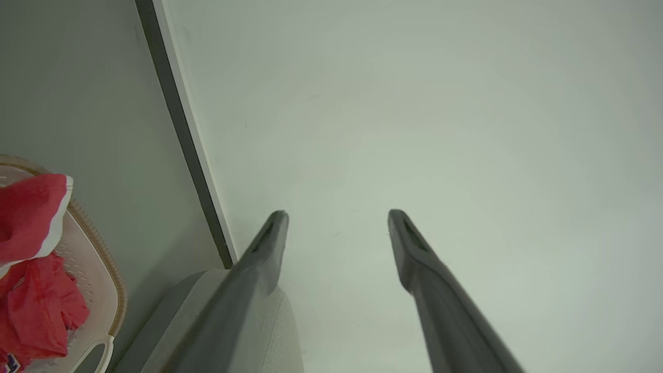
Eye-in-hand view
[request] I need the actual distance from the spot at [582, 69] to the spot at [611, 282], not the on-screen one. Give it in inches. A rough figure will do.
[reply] about 31 in
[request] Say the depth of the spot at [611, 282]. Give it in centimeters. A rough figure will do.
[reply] about 83 cm
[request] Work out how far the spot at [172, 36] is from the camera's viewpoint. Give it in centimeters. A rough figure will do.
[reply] about 54 cm
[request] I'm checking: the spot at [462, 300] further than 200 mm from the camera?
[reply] no
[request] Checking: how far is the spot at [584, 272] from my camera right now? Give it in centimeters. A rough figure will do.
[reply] about 82 cm
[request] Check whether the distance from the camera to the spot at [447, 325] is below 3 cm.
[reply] no
